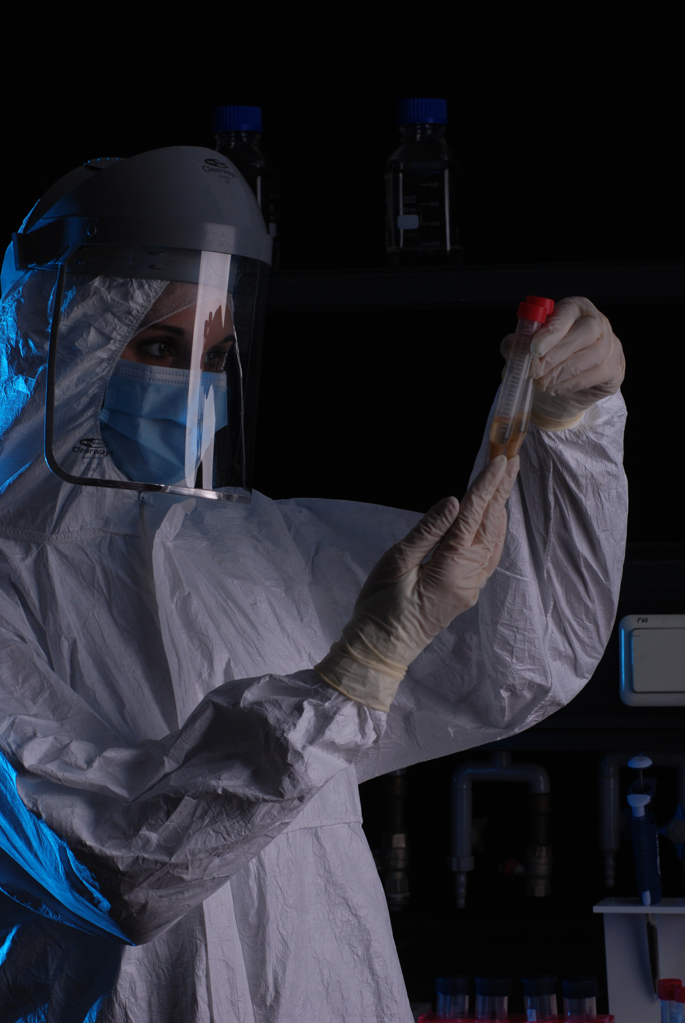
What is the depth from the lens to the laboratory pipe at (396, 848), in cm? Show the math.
Edges: (393, 771), (395, 911)
Real span across the view ~ 15.6 cm
Span in pixels = sqrt((395 - 393)**2 + (911 - 771)**2) = 140 px
Focal length ~ 2420 px
Distance from the camera = focal length * real span / span in pixels = 2420 * 15.6 / 140 = 269.7 cm
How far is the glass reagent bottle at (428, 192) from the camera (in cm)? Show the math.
Edges: (421, 98), (424, 264)
Real span across the view ~ 18.4 cm
Span in pixels = sqrt((424 - 421)**2 + (264 - 98)**2) = 166 px
Distance from the camera = focal length * real span / span in pixels = 2420 * 18.4 / 166 = 268.2 cm
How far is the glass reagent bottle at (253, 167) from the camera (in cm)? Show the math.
Edges: (239, 105), (274, 268)
Real span across the view ~ 18.6 cm
Span in pixels = sqrt((274 - 239)**2 + (268 - 105)**2) = 167 px
Distance from the camera = focal length * real span / span in pixels = 2420 * 18.6 / 167 = 269.5 cm
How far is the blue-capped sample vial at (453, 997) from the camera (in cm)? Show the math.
Edges: (451, 975), (451, 1018)
Real span across the view ~ 4.6 cm
Span in pixels = 1018 - 975 = 43 px
Distance from the camera = focal length * real span / span in pixels = 2420 * 4.6 / 43 = 258.9 cm
